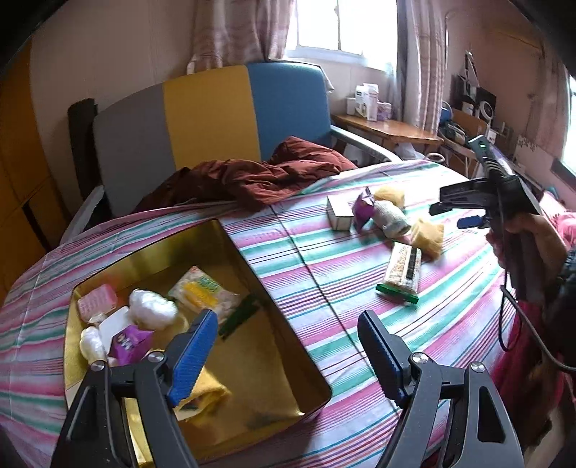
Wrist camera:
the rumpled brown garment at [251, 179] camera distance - 41.4 centimetres.
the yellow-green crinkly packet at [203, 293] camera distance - 25.0 centimetres.
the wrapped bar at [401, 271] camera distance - 28.0 centimetres.
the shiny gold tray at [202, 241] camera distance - 32.0 centimetres.
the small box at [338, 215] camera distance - 36.2 centimetres.
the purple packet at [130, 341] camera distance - 16.5 centimetres.
